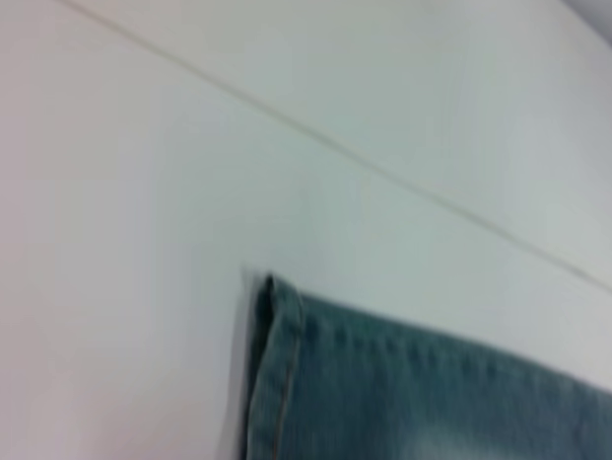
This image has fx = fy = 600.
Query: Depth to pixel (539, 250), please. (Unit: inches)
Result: around 19.5 inches
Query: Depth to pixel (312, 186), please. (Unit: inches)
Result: around 13.7 inches
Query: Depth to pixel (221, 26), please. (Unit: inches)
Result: around 14.4 inches
